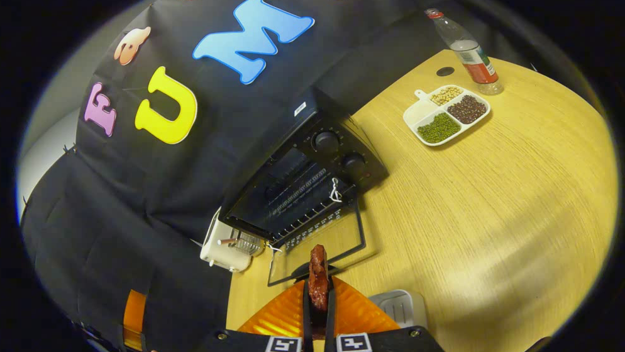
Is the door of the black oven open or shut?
Open

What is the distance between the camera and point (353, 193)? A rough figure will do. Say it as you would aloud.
Fourteen inches

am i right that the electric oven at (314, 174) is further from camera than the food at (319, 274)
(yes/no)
Yes

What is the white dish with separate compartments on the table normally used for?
Holding different foods separately

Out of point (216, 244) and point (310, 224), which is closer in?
Point (310, 224)

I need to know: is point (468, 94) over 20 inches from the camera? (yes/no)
No

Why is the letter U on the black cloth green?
The letter U is actually yellow, not green.

